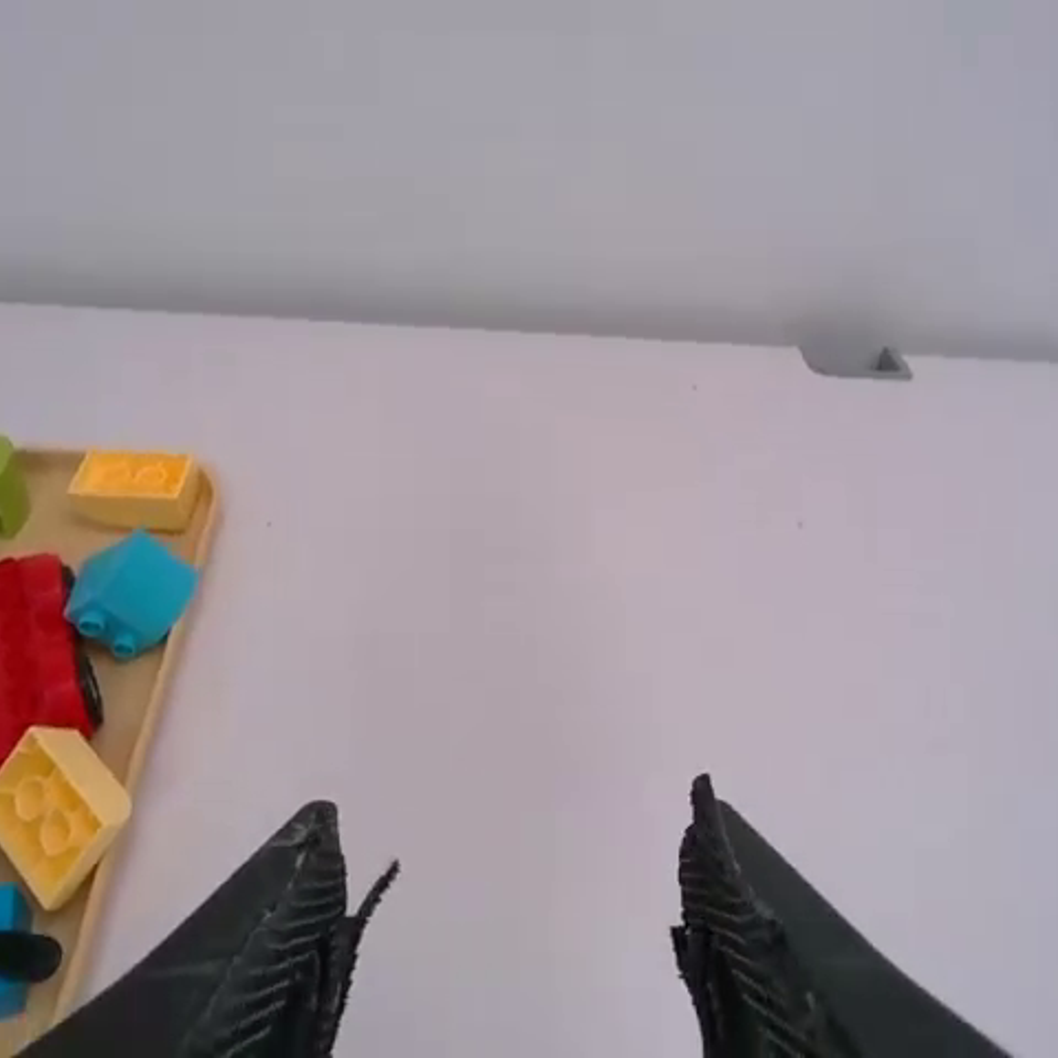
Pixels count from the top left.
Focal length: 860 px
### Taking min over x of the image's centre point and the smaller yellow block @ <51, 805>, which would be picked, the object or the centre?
The object

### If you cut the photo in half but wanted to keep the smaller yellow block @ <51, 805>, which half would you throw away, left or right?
Right

